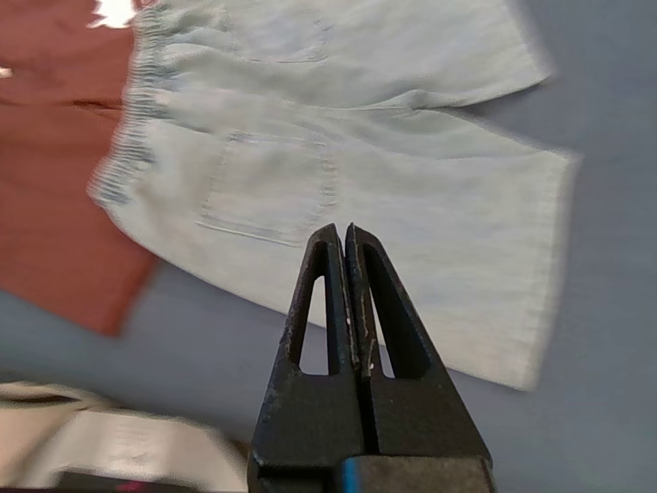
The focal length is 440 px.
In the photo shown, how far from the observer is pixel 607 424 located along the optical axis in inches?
17.81

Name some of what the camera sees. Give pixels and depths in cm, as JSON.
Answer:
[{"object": "denim shorts", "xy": [343, 158], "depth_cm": 52.7}]

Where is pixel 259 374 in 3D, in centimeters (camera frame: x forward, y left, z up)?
(47.6, 7.6, -14.1)

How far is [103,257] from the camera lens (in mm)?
499

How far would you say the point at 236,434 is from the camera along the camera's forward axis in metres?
0.47

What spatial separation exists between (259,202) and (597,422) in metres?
0.42

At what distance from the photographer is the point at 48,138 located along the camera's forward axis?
0.52 meters

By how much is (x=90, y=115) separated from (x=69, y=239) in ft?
0.53

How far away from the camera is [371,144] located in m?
0.54

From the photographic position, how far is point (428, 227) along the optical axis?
0.51 m

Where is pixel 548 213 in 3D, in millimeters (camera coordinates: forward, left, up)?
(516, -251, 38)

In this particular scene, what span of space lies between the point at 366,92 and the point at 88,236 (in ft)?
1.25

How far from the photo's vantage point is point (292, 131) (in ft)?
1.75

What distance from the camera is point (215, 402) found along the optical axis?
1.552 ft

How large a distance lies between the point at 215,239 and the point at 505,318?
0.33 m
